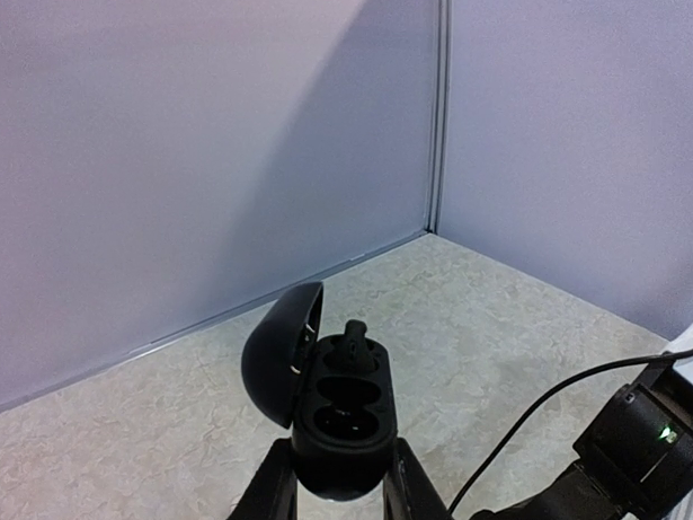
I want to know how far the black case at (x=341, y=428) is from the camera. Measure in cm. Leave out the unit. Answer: 8.2
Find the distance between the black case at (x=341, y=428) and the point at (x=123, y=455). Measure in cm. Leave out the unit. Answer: 49.0
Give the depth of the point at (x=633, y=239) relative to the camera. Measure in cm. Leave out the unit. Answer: 65.3
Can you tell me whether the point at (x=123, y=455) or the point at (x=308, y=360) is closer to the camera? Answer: point at (x=308, y=360)
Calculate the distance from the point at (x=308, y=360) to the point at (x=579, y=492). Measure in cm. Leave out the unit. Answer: 19.0
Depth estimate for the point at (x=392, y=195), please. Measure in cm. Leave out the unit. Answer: 92.7
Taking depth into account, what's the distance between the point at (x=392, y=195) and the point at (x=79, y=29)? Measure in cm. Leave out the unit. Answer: 74.9
